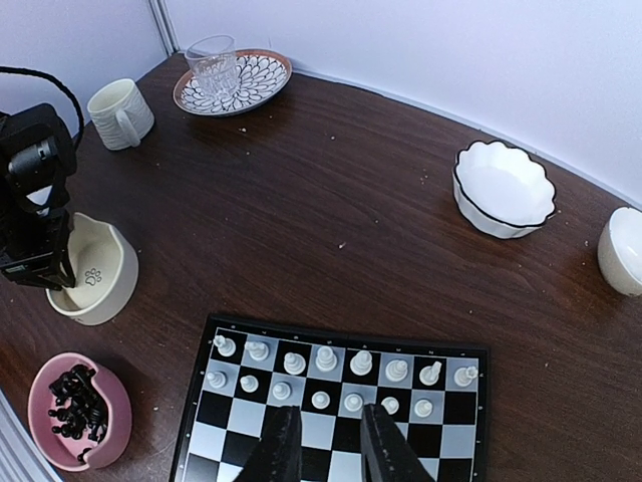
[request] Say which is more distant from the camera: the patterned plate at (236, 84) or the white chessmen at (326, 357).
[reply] the patterned plate
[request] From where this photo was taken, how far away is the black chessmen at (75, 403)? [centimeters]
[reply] 26.1 centimeters
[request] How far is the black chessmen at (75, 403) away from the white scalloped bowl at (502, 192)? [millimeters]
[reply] 564 millimeters
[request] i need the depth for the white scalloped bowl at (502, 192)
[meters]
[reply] 0.404 meters
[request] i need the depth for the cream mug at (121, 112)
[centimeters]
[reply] 43.3 centimeters
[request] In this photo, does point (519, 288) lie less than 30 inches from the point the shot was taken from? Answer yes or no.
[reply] yes
